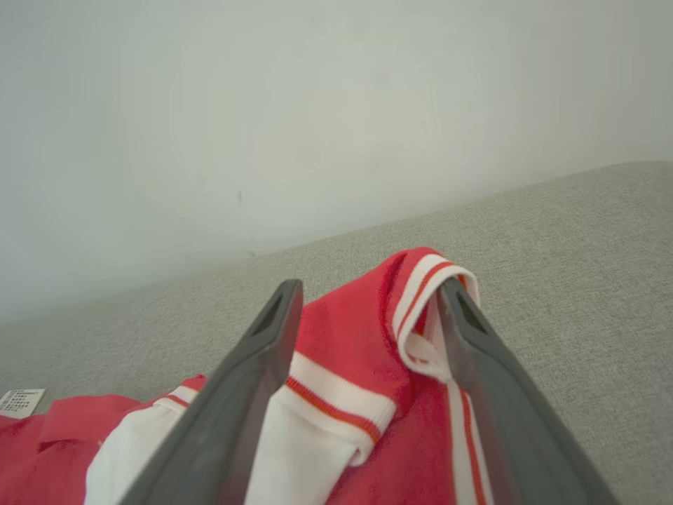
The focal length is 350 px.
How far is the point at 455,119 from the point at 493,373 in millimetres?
389

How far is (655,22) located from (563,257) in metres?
0.336

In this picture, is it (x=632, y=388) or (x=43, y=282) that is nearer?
(x=632, y=388)

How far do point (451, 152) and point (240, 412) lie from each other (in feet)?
1.361

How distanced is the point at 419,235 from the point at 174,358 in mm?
208

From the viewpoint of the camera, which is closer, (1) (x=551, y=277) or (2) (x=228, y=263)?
(1) (x=551, y=277)

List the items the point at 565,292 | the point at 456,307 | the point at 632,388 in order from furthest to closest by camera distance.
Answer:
the point at 565,292
the point at 632,388
the point at 456,307

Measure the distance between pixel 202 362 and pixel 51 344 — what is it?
214 millimetres

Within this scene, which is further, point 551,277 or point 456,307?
point 551,277

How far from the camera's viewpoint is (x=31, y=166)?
1.497ft

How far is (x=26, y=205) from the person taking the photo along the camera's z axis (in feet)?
1.602

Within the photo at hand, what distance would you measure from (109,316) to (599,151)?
590 millimetres

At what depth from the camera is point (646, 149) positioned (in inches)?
15.57

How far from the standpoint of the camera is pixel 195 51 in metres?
0.379

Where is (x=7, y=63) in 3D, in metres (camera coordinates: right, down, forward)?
(-0.340, -0.195, 0.393)

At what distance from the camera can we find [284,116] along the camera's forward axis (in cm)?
40.9

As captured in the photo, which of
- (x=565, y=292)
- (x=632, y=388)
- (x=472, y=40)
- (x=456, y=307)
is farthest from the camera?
(x=472, y=40)

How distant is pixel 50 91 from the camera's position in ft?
1.337

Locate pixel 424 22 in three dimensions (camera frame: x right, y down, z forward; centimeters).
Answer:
(8.8, -23.0, 34.9)

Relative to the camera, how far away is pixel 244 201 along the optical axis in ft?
1.546

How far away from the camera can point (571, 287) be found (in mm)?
183

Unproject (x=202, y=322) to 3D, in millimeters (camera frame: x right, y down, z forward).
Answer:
(-107, 57, 287)

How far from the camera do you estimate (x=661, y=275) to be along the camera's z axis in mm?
168
